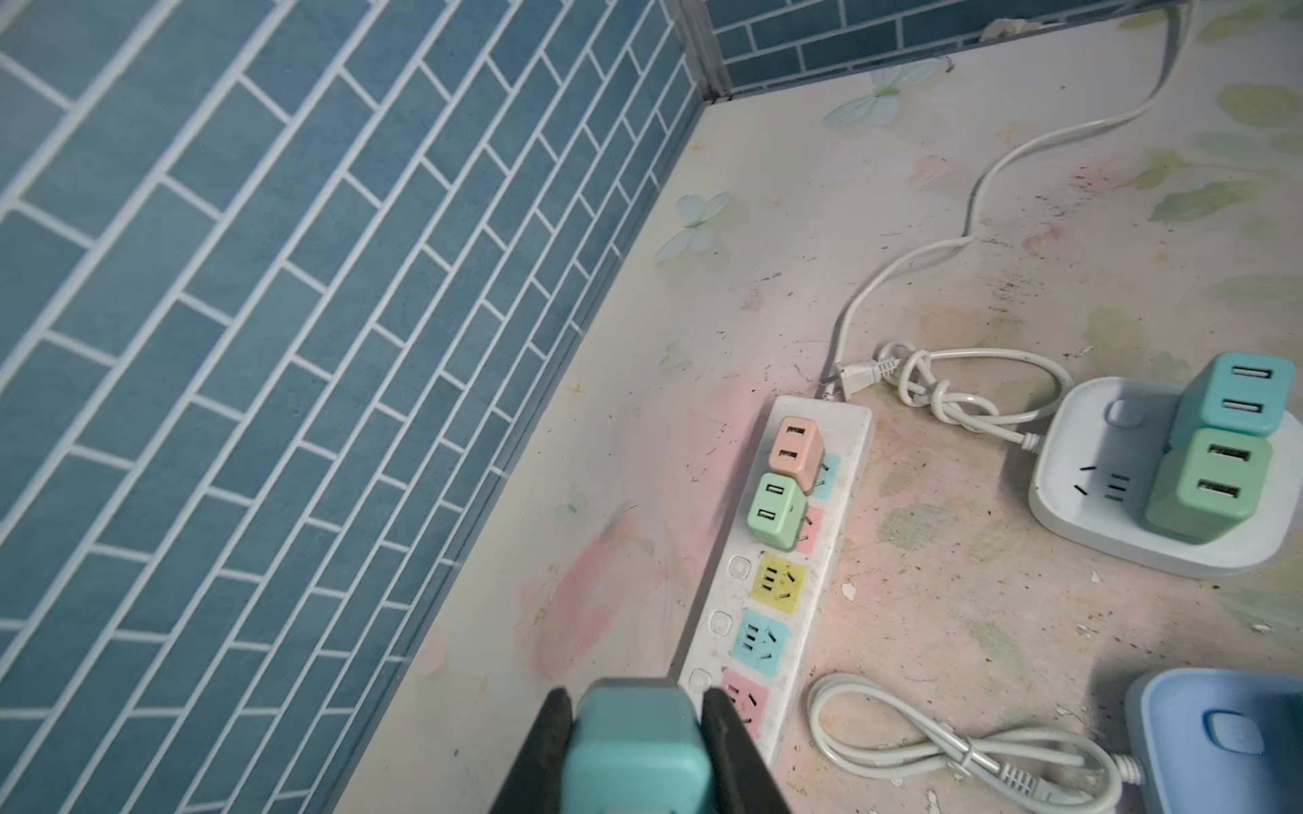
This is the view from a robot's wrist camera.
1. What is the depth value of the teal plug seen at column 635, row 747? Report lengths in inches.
2.8
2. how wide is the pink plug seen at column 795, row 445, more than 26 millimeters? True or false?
true
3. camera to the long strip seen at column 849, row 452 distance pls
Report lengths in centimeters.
35.0
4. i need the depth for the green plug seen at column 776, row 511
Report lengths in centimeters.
31.6
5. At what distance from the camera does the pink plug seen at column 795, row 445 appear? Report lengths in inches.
12.9
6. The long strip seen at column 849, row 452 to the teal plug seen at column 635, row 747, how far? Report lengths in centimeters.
32.5
